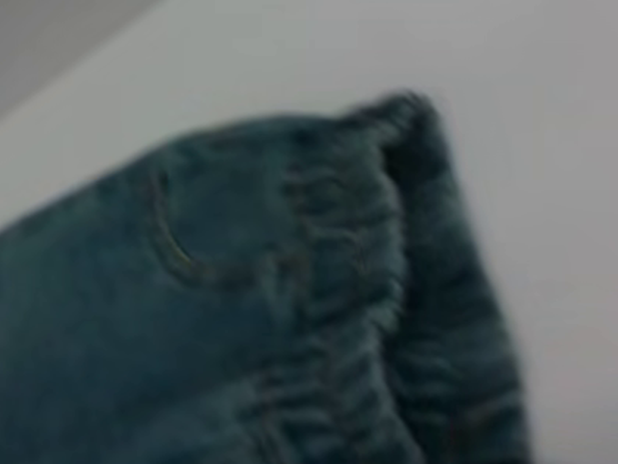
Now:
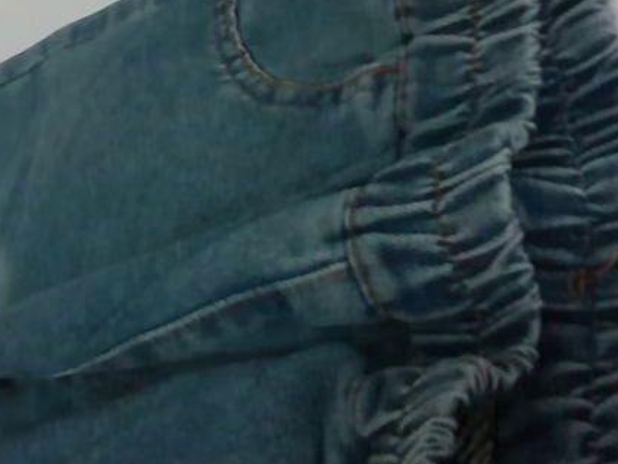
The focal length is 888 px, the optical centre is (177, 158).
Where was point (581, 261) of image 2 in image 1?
[452, 422]
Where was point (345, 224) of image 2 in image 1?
[254, 403]
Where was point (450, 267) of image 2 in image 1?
[342, 437]
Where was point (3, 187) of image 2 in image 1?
out of view
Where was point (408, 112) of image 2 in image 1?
[305, 296]
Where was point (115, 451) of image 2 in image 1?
out of view
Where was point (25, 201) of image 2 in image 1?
out of view
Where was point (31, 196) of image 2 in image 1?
out of view
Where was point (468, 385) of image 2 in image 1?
out of view
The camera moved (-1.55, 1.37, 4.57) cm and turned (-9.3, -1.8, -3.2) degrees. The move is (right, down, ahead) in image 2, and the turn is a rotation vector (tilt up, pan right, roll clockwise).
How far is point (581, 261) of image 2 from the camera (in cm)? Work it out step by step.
Match in image 1: (452, 422)
Lens distortion: small
With the camera's turn undone = (452, 422) rotated by (9.3, 1.8, 3.2) degrees = (462, 288)
Parallax in x = 462 - 581 = -119 px
Pixels from centre = 462 - 177 = 285 px
Depth = (focal length · move right - pixels from centre · move ahead) / parallax = (888 · (-1.55) - 285 · 4.57) / (-119) = (-1376.4 - 1302.45) / (-119) = -2678.85 / (-119) = 22.5 cm
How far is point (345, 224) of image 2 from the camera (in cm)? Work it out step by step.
Match in image 1: (254, 403)
Lens distortion: small
With the camera's turn undone = (254, 403) rotated by (9.3, 1.8, 3.2) degrees = (270, 258)
Parallax in x = 270 - 345 = -75 px
Pixels from centre = 270 - 177 = 93 px
Depth = (focal length · move right - pixels from centre · move ahead) / parallax = (888 · (-1.55) - 93 · 4.57) / (-75) = (-1376.4 - 425.01) / (-75) = -1801.41 / (-75) = 24.0 cm
